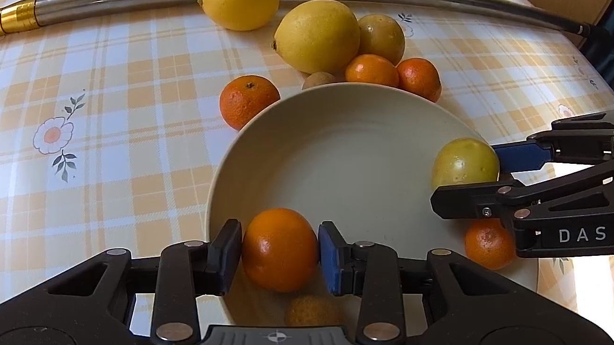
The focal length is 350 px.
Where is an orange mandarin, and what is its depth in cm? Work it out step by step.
Pixel: (280, 236)
Opposite edges: (280, 207), (280, 293)
Apparent span = 293 − 207 = 86 px
Physical span ≈ 3.6 cm
Depth = focal length × physical span / apparent span = 350 × 3.6 / 86 = 14.7 cm
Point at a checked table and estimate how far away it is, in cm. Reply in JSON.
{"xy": [73, 203], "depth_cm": 17.9}
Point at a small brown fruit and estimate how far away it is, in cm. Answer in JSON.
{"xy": [313, 311], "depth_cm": 13.8}
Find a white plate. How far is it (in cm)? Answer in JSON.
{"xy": [345, 133], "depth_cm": 22.6}
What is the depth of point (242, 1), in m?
0.253
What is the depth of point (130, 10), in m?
0.288
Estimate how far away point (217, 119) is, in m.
0.229
